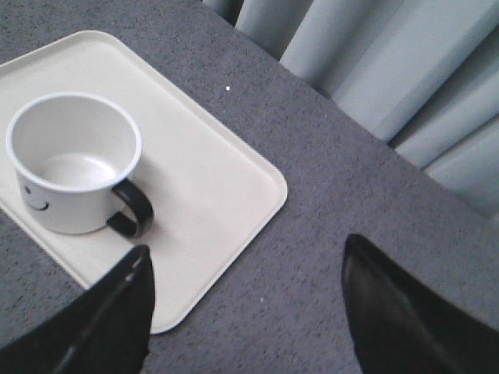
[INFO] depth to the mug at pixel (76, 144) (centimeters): 38
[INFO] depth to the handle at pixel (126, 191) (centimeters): 32
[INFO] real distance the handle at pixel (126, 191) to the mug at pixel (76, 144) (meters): 0.10
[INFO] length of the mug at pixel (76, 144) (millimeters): 118
